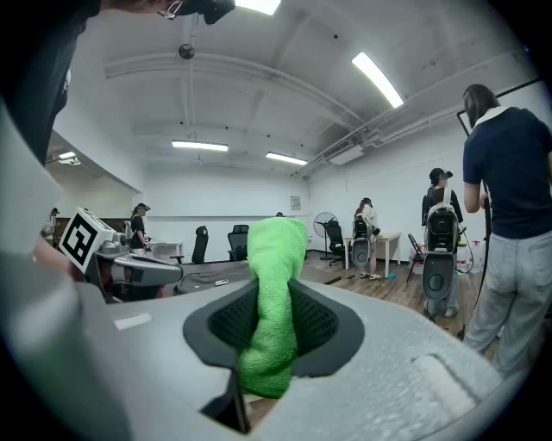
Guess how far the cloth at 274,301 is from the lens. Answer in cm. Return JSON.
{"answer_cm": 9}
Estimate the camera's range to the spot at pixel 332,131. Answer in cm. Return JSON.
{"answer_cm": 286}
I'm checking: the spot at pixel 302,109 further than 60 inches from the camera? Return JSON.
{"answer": true}
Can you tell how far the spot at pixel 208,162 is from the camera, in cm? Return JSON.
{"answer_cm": 347}
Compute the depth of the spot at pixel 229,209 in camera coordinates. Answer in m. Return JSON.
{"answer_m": 3.81}
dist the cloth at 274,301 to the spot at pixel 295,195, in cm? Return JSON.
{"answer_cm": 490}
